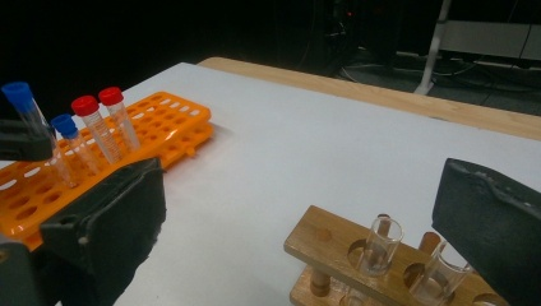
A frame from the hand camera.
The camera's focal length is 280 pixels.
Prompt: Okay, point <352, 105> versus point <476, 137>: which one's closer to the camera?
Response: point <476, 137>

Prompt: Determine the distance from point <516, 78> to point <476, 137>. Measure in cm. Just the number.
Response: 178.6

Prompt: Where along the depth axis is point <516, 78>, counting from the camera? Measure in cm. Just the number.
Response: 161.7

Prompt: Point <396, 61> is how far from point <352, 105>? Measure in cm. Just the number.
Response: 180.7

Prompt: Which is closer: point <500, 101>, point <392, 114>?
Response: point <392, 114>

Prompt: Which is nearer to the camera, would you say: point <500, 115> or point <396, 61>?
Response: point <500, 115>

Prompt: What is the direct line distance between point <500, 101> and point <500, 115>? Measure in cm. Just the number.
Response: 139.8

